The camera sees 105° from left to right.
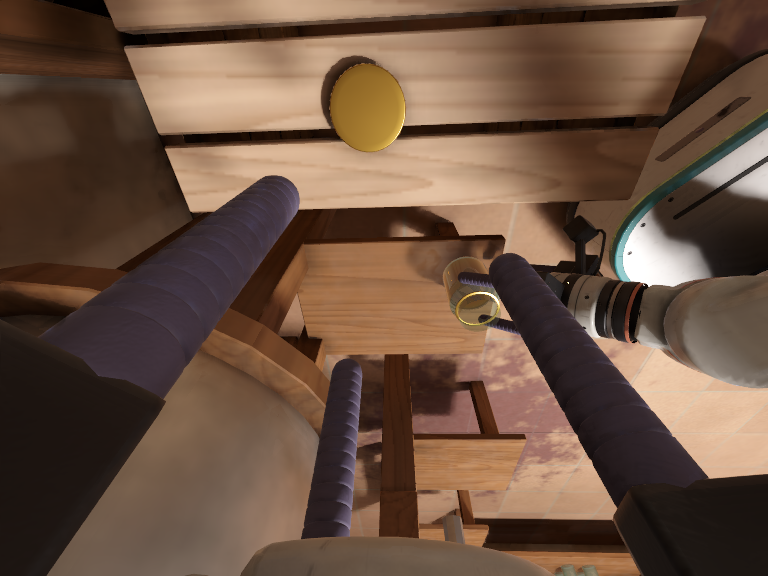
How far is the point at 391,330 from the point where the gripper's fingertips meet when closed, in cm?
45.3

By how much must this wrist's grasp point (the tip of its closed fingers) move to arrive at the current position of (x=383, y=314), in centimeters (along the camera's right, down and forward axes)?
(0.1, 5.3, 42.2)

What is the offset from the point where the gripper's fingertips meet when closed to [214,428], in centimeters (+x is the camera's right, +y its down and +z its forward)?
(-11.8, 10.2, 6.8)

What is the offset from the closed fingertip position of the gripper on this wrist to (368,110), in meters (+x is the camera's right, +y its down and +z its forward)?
(-0.011, -0.144, 0.101)

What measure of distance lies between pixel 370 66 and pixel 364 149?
59 mm

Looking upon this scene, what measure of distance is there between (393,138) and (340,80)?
0.193ft

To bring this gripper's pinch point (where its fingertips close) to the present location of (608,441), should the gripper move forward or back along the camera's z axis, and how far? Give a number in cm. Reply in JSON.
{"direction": "back", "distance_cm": 7.9}

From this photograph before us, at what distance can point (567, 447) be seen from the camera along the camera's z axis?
1.440 m

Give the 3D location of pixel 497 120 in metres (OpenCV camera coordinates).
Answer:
(0.099, -0.146, 0.257)

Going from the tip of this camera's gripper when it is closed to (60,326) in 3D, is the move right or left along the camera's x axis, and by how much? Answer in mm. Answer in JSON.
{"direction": "left", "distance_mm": 40}

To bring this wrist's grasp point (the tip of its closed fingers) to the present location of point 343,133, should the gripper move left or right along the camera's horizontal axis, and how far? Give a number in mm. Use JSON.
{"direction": "left", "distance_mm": 32}

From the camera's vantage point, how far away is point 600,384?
0.070 m

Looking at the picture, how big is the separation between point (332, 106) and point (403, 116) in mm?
59

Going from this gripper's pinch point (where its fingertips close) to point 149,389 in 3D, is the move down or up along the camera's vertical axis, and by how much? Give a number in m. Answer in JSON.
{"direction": "down", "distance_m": 0.016}

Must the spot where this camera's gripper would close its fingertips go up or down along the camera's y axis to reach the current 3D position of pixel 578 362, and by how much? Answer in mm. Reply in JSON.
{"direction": "down", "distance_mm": 21}

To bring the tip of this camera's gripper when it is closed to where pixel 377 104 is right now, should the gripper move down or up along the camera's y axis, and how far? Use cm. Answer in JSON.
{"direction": "up", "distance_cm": 14.7}

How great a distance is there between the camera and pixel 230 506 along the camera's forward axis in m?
0.192

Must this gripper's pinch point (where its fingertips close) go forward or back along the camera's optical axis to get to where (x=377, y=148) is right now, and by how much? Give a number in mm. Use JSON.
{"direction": "forward", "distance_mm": 117}

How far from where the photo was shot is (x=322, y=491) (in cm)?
10.9

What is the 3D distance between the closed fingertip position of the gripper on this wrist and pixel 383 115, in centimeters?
17.4
